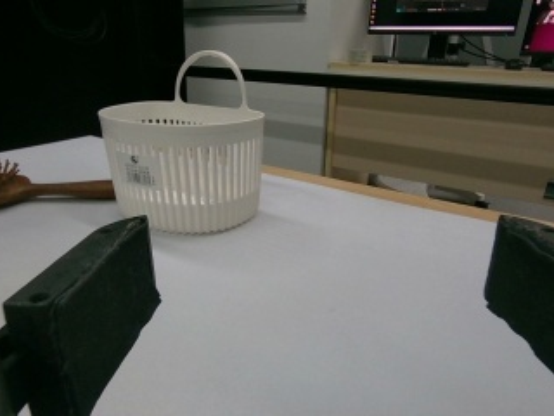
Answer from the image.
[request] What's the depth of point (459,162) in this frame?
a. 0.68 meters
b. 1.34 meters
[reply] b.
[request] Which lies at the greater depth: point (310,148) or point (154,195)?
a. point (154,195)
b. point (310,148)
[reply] b.
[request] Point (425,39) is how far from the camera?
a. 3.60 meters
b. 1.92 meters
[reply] b.
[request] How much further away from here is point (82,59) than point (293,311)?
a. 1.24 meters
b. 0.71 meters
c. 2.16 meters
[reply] a.
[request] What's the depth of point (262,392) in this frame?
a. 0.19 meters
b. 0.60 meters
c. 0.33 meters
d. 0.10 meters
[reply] a.
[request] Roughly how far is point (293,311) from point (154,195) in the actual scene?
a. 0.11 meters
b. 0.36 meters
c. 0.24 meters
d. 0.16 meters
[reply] d.
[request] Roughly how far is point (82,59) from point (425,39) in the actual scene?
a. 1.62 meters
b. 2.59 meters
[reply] a.
